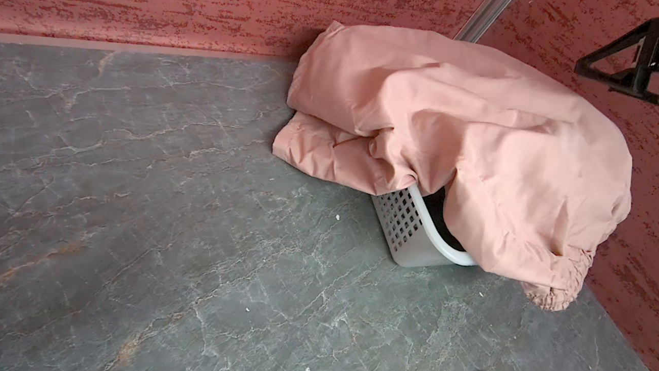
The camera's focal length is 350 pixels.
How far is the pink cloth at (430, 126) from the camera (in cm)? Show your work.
Real size ~ 42.9 cm
Opposite edges: (304, 55), (612, 230)
Size in pixels = sqrt((612 - 304)**2 + (230 - 55)**2) = 354 px
Depth = focal length * real size / size in pixels = 350 * 42.9 / 354 = 42.4 cm
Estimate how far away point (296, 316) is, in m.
0.359
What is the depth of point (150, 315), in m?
0.305
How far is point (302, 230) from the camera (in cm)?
42.0
